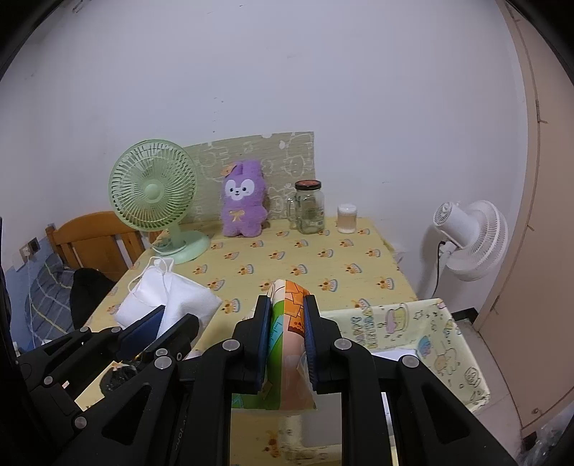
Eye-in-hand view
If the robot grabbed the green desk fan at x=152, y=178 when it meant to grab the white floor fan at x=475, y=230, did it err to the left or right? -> left
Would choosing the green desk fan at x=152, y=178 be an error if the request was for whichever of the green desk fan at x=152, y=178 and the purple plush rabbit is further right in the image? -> yes
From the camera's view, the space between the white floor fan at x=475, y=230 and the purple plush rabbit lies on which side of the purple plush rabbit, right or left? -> right
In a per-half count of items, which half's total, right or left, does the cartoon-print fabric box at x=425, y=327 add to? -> right
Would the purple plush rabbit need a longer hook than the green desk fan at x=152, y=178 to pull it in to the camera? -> yes
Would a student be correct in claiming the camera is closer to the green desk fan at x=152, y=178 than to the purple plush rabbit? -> yes
